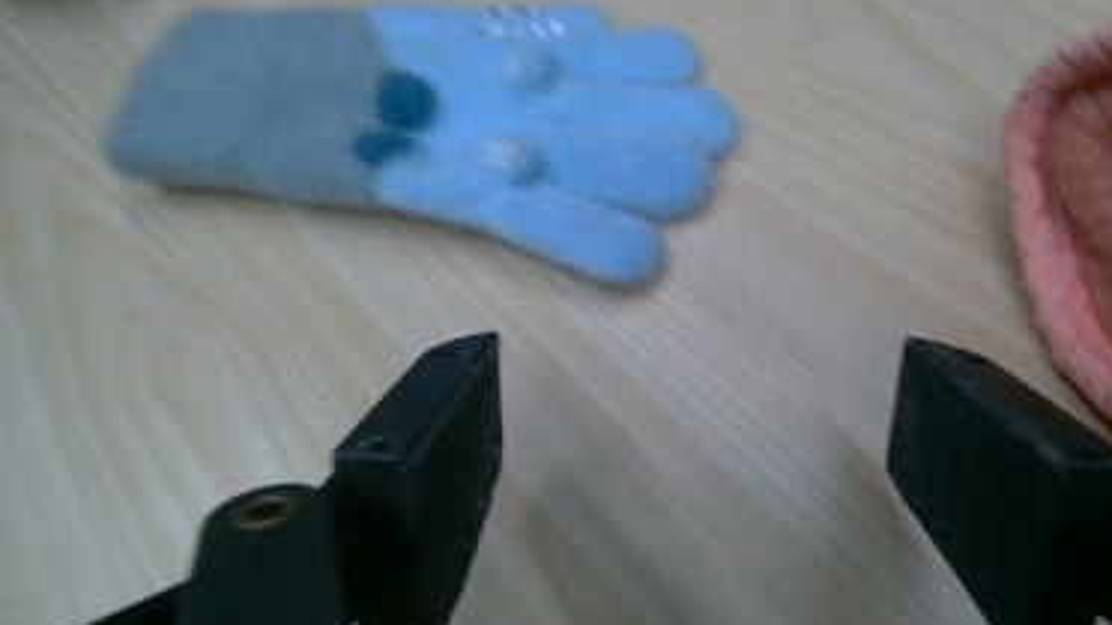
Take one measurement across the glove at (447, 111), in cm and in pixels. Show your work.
Real size ≈ 13.0 cm
Endpoints: (160, 47), (708, 170)
Size in pixels = √((708 − 160)² + (170 − 47)²) = 562 px
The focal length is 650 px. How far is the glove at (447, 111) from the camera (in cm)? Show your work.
Distance from the camera = focal length × real size / size in pixels = 650 × 13.0 / 562 = 15.0 cm
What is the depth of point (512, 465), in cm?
11.7
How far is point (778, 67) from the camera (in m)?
0.163
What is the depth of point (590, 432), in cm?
12.0
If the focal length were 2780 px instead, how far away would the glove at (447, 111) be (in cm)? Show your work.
Distance from the camera = focal length × real size / size in pixels = 2780 × 13.0 / 562 = 64.3 cm
